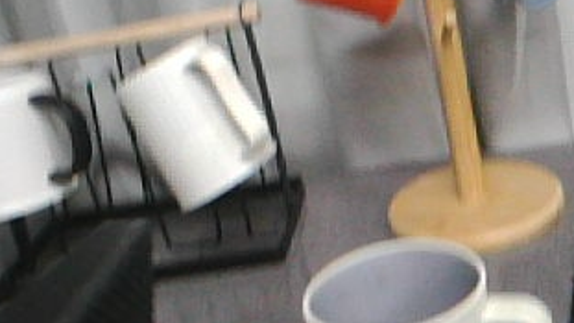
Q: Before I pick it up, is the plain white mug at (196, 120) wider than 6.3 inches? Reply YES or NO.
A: NO
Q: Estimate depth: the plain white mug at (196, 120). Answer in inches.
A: About 25.4 inches.
